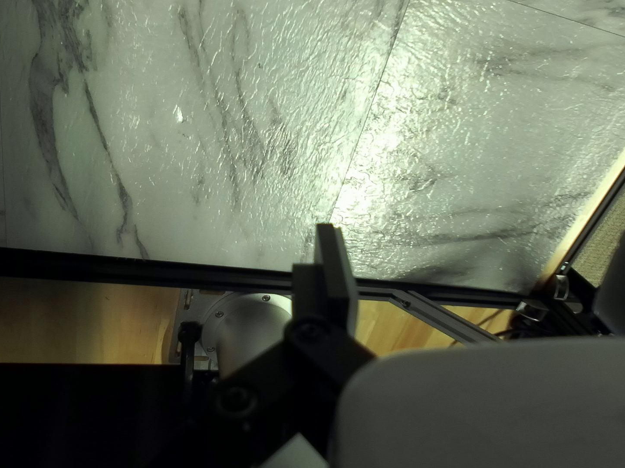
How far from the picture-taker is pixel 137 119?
39.4 cm

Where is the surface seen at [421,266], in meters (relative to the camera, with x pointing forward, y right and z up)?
(0.574, 0.128, -0.039)

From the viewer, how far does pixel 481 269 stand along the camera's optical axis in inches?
23.75

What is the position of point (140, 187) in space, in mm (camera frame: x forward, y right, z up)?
(429, -158, 43)

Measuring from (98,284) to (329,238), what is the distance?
41.2 centimetres

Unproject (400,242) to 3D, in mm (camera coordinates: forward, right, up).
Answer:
(545, 98, -9)

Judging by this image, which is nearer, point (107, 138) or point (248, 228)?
point (107, 138)

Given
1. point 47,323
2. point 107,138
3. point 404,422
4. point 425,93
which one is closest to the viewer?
point 404,422

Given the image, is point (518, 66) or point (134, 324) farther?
point (134, 324)

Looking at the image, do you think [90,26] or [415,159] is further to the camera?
[415,159]

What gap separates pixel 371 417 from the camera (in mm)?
72

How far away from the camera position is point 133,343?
537mm

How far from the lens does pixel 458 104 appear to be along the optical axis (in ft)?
1.540

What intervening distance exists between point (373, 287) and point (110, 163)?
12.64 inches

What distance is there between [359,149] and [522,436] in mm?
414

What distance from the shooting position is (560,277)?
0.641m

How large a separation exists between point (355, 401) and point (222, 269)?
1.444 ft

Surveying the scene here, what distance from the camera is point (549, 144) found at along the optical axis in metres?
0.524

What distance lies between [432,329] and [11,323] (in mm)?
505

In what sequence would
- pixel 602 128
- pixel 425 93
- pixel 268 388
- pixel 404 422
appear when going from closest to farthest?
pixel 404 422 < pixel 268 388 < pixel 425 93 < pixel 602 128

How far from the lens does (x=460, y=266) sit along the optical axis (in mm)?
591

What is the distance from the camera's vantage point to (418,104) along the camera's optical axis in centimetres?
45.8

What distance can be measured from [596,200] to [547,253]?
8.1 cm
